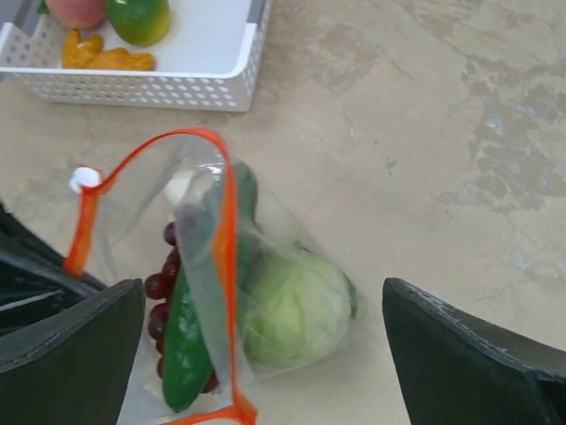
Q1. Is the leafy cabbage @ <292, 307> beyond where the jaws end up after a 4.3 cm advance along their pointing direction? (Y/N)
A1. Y.

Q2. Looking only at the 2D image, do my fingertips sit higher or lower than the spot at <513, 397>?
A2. The fingertips are higher in the 2D image.

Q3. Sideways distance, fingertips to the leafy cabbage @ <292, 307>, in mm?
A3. It's 22 mm right.

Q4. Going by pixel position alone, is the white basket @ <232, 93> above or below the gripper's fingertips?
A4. The white basket @ <232, 93> appears above the gripper's fingertips in the photo.

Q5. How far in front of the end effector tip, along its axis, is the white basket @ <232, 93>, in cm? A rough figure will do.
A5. About 33 cm.

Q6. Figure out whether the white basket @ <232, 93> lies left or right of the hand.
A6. Pretty sure it's left.

